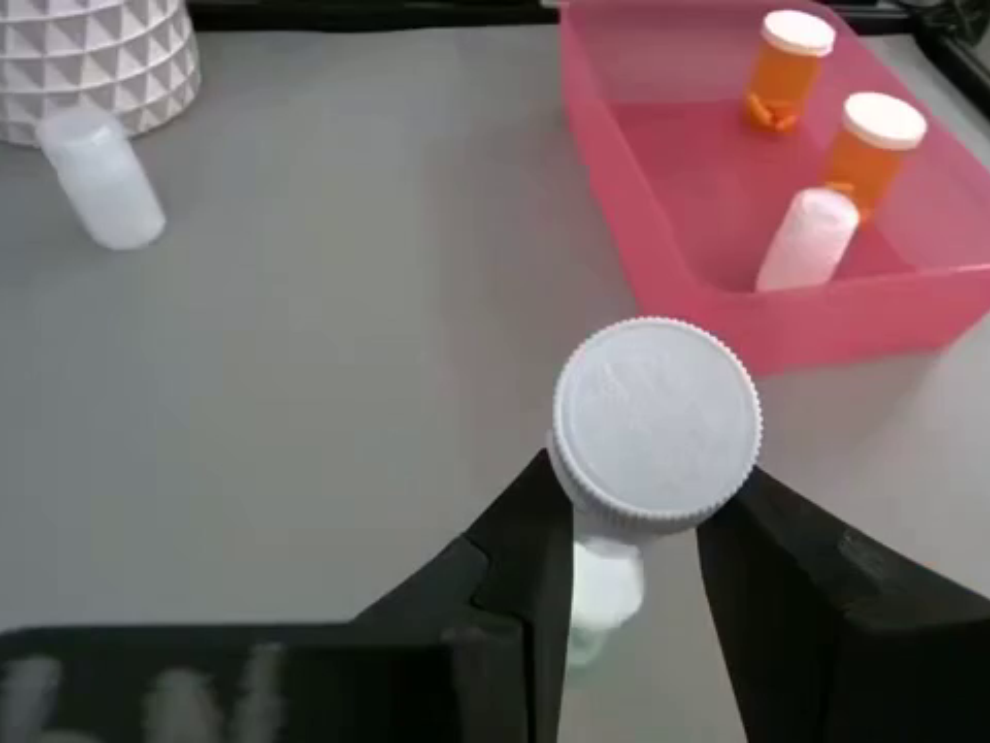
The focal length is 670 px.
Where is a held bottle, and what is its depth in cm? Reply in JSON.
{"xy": [656, 422], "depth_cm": 7.9}
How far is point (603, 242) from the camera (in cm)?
36.9
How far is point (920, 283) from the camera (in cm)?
28.4
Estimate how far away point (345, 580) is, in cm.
24.1
